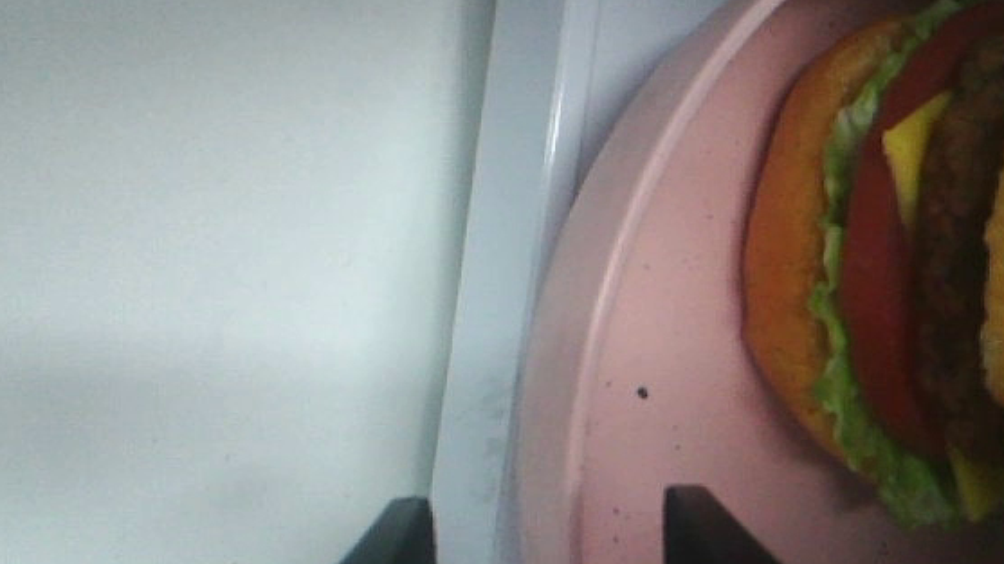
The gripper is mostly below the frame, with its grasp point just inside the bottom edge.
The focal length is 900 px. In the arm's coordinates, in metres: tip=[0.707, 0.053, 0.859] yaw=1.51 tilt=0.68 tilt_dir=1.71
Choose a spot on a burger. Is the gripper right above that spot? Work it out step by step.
Burger: at (938, 265)
Spot straight below the gripper: (272, 395)
Gap right in the picture ≈ 0.089 m
Gap up in the picture ≈ 0.029 m
Picture right, in the arm's axes = (cos(yaw), sin(yaw)) = (cos(1.51), sin(1.51)) = (0.061, 0.998)
Picture up, in the arm's axes = (-sin(yaw), cos(yaw)) = (-0.998, 0.061)
Move = gap right × picture right + gap up × picture up = 0.089 × (0.061, 0.998) + 0.029 × (-0.998, 0.061) = (-0.024, 0.091) m
Target = tip + move = (0.707, 0.053) + (-0.024, 0.091) = (0.683, 0.144) m
Distance to move = √((-0.024)² + 0.091²) = 0.094 m
Lined up (within 0.02 m)? 0.094 ≥ 0.02, so no
